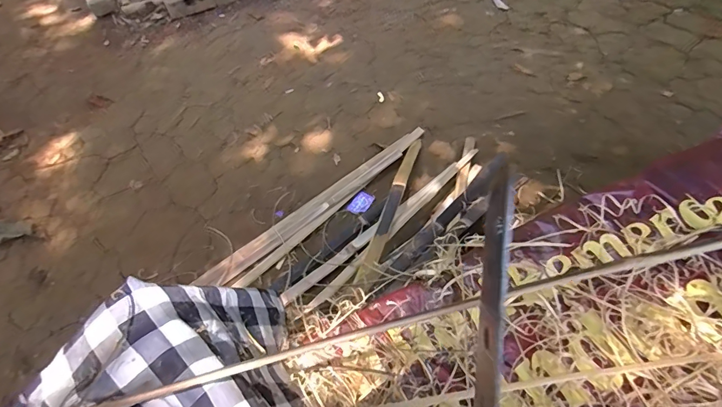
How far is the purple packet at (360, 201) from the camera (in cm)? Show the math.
Edges: (368, 193), (352, 213)
Real span ≈ 8.1 cm
Span in the image = √((368 − 352)² + (213 − 193)²) = 26 px
Focal length ≈ 410 px
Distance from the camera = focal length × real span ÷ span in the image = 410 × 8.1 ÷ 26 = 127.7 cm
